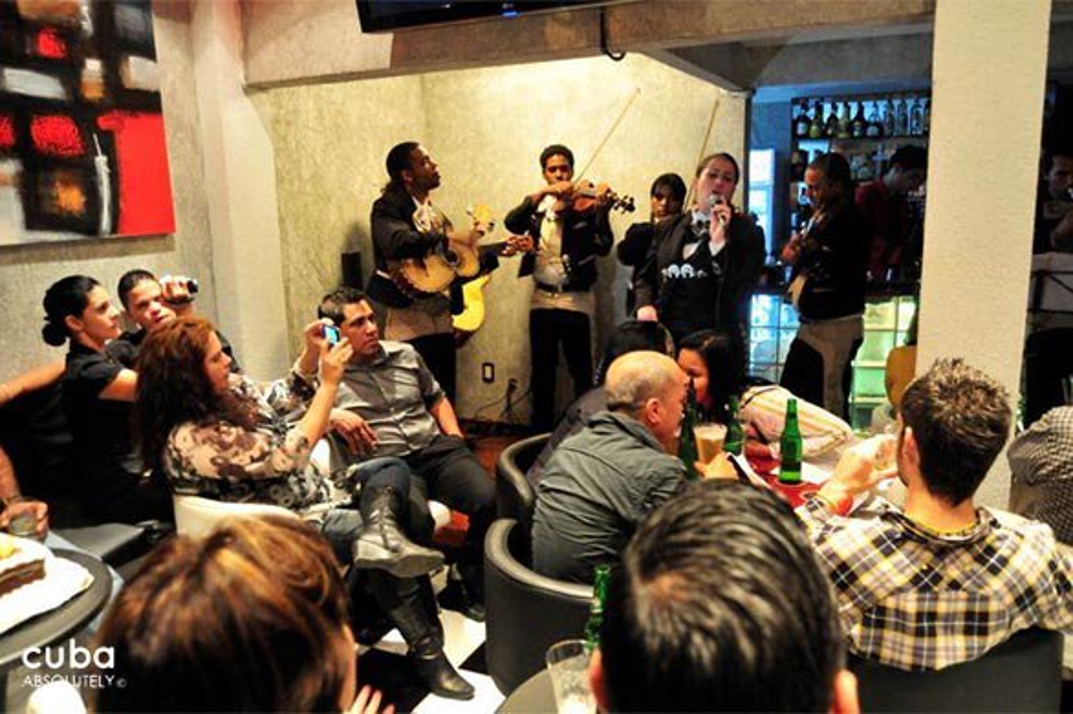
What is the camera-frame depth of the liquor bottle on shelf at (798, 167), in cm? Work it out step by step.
Edge pixels: (798, 149), (796, 181)
Actual size parallel to the image plane: about 26.4 cm
Size in pixels = sqrt((798 - 796)^2 + (181 - 149)^2) = 32 px
Focal length: about 840 px
Depth = focal length * actual size / size in pixels = 840 * 26.4 / 32 = 693.0 cm
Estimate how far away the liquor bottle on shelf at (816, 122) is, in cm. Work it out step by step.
Edge pixels: (817, 101), (815, 138)
Actual size parallel to the image plane: about 30.6 cm
Size in pixels = sqrt((817 - 815)^2 + (138 - 101)^2) = 37 px
Depth = focal length * actual size / size in pixels = 840 * 30.6 / 37 = 694.7 cm
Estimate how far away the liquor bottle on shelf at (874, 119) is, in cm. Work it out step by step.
Edge pixels: (872, 100), (875, 138)
Actual size parallel to the image plane: about 30.1 cm
Size in pixels = sqrt((875 - 872)^2 + (138 - 100)^2) = 38 px
Depth = focal length * actual size / size in pixels = 840 * 30.1 / 38 = 665.4 cm
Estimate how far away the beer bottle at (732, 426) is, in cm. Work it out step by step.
Edge pixels: (737, 396), (733, 455)
Actual size parallel to the image plane: about 17.5 cm
Size in pixels = sqrt((737 - 733)^2 + (455 - 396)^2) = 59 px
Depth = focal length * actual size / size in pixels = 840 * 17.5 / 59 = 249.2 cm
